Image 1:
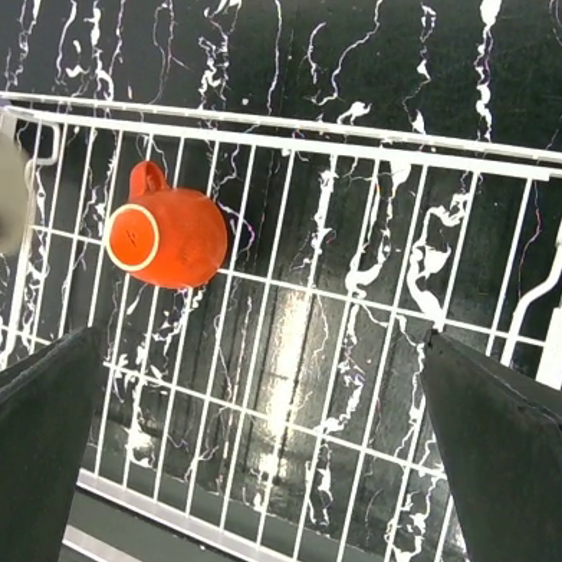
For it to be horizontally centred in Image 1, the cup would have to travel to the right.
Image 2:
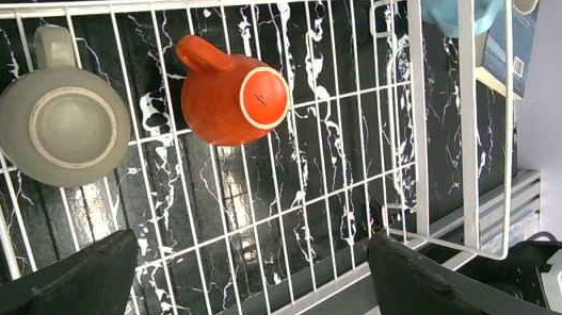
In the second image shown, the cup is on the left.
